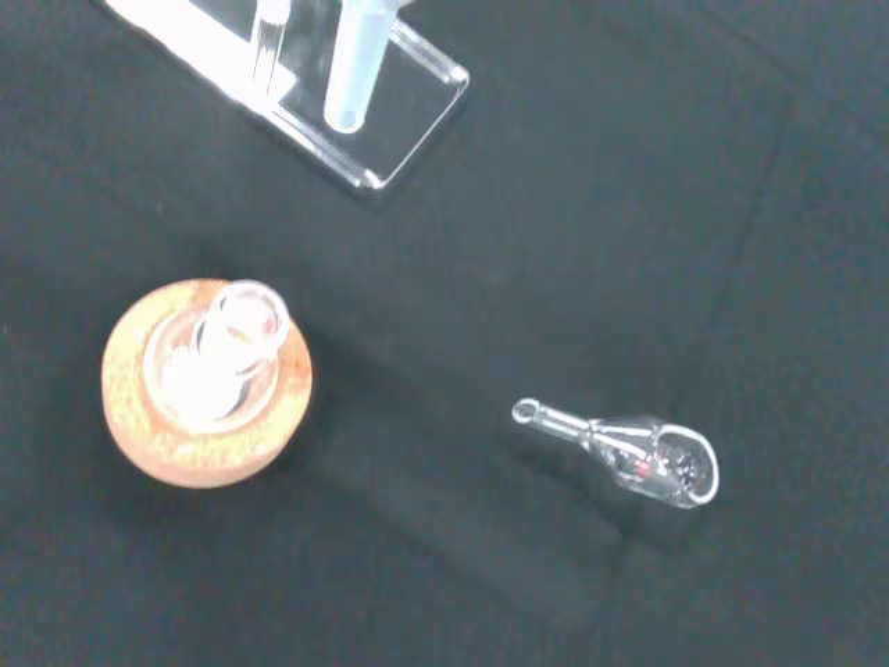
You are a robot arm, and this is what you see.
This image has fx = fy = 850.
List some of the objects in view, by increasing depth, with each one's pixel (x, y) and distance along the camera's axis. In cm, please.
clear glass flask: [214, 368]; 31.7 cm
round wooden stand: [161, 449]; 32.3 cm

